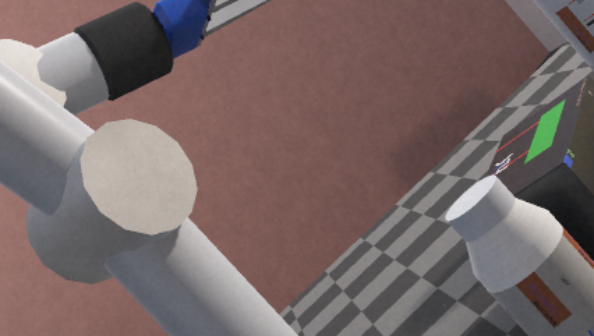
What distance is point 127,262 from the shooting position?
20.12 inches

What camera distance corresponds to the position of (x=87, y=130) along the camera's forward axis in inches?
20.29

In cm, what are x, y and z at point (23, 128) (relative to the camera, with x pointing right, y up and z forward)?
(-14.1, 2.1, 49.2)

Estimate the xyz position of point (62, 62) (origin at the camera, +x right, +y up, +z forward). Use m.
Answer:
(-0.156, 0.071, 0.631)

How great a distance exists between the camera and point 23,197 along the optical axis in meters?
0.511

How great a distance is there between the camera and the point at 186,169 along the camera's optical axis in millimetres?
524

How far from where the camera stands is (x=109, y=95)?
0.656 m

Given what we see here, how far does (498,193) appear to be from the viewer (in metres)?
0.405

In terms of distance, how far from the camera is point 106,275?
0.540 metres

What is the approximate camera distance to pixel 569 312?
1.314 ft

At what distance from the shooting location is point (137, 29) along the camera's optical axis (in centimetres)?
64.7
